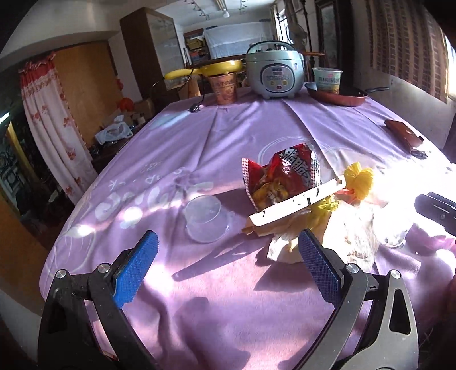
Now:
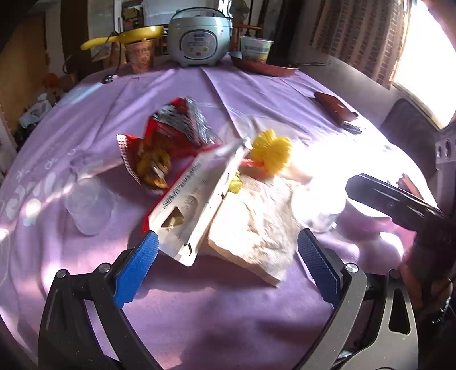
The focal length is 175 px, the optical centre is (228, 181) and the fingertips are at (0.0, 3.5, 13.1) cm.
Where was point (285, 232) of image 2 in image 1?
[368, 245]
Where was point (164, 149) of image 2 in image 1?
[282, 184]
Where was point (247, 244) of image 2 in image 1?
[344, 252]
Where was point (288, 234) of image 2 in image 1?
[370, 246]
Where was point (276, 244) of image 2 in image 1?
[362, 254]
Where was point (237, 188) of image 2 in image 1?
[335, 208]
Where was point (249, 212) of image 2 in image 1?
[345, 227]
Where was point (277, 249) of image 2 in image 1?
[363, 258]
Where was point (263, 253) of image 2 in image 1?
[353, 260]
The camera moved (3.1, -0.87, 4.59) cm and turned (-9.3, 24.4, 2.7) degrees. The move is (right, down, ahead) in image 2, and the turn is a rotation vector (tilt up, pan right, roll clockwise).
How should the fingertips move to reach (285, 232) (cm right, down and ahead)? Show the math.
Same point in image 1: (368, 245)
Lens distortion: too large to triangulate
Depth ~ 14.2 cm
Right of the camera ~ 4.9 cm
Down from the camera ~ 4.4 cm
From the fingertips = (right, down, depth) - fingertips = (4.9, 4.4, 14.2) - (0.0, 3.5, 13.1) = (4.9, 0.9, 1.1) cm
If I closed now, would that point be between the fingertips? maybe
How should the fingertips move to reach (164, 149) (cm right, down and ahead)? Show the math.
Same point in image 1: (282, 184)
Lens distortion: too large to triangulate
Depth ~ 15.9 cm
Right of the camera ~ -6.2 cm
Down from the camera ~ -3.1 cm
From the fingertips = (right, down, depth) - fingertips = (-6.2, -3.1, 15.9) - (0.0, 3.5, 13.1) = (-6.2, -6.6, 2.8) cm
If I closed now, would that point be between the fingertips? no
